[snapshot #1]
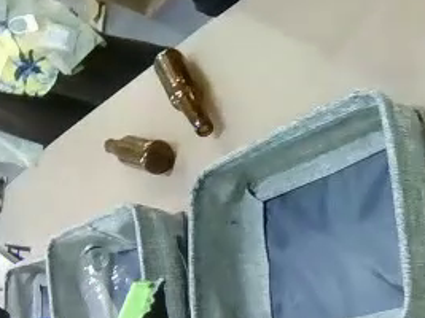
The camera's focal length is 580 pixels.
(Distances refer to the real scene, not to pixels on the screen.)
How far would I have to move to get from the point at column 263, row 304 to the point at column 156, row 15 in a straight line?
2886 mm.
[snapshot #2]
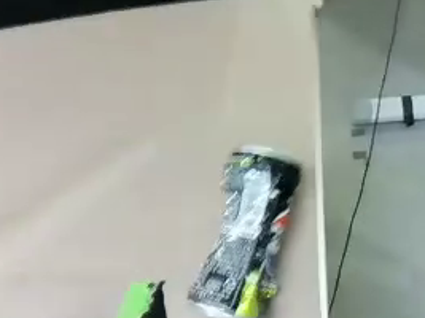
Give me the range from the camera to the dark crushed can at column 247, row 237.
359 mm.
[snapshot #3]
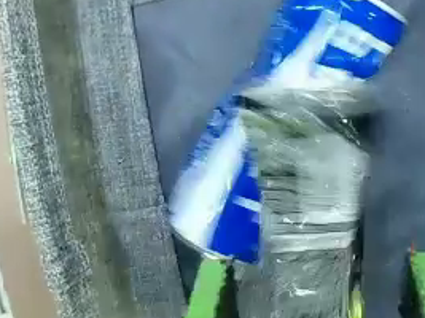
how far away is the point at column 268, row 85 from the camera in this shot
228 mm.
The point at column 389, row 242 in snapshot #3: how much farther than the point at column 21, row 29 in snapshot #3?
64 mm.
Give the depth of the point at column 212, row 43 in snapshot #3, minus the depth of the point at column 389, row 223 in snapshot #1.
-265 mm.
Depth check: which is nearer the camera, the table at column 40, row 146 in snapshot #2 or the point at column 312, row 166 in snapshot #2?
The point at column 312, row 166 in snapshot #2.
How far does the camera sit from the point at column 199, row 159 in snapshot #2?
433 mm.
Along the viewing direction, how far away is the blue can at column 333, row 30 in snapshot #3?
216 mm.
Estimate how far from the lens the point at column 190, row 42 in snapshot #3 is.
268 mm.
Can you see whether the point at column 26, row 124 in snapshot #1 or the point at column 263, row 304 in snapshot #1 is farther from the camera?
The point at column 26, row 124 in snapshot #1.
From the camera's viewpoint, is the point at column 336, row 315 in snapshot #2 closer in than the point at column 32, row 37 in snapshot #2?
No.
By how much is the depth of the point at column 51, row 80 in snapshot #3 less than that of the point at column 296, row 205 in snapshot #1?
413 mm.
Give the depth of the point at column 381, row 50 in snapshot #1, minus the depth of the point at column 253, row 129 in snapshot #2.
170 mm.
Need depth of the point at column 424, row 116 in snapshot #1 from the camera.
534 mm.
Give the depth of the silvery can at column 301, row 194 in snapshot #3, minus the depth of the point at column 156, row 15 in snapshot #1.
-3095 mm.
